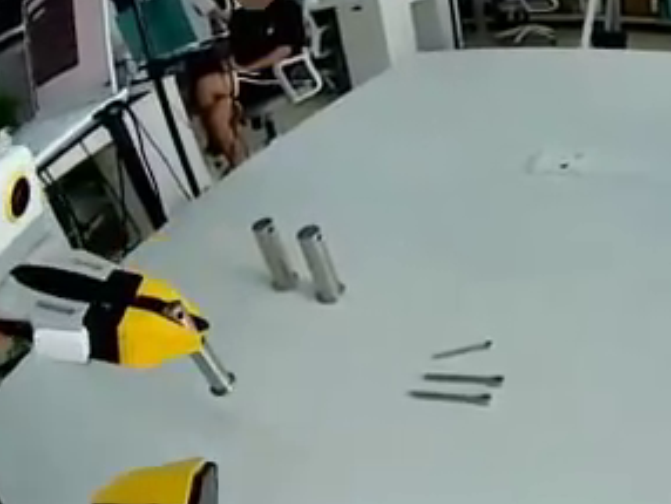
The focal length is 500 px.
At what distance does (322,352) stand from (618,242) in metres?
0.259

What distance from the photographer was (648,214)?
38.6 centimetres

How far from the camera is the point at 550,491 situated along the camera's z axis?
22.3 centimetres

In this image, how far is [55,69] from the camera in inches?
28.53

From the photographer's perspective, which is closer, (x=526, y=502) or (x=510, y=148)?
(x=526, y=502)

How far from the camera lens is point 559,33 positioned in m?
3.876

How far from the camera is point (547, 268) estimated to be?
369mm

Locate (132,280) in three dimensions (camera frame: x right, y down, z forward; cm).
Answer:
(-12.5, 1.7, 28.6)

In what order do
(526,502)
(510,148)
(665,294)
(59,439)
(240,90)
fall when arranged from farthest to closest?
(240,90) > (510,148) > (59,439) > (665,294) > (526,502)

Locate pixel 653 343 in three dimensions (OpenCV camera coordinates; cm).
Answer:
(20.5, 6.2, 27.4)

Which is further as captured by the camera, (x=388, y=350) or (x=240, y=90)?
(x=240, y=90)

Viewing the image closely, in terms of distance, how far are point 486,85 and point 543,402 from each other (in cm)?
66.5

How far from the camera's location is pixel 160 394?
0.379 meters

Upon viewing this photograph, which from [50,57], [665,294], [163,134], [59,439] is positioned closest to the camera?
[665,294]

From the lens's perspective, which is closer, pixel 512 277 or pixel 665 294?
pixel 665 294

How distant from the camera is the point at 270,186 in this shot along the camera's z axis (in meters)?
0.658

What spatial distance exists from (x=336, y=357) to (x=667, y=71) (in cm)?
77.4

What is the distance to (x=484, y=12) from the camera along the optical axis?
4433 mm

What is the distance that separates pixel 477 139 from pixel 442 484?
472mm

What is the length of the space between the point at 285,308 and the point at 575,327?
238mm

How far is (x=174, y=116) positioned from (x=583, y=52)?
1697mm

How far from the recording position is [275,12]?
240.9 centimetres

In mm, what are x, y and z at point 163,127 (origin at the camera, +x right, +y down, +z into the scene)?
(-756, -516, 2000)
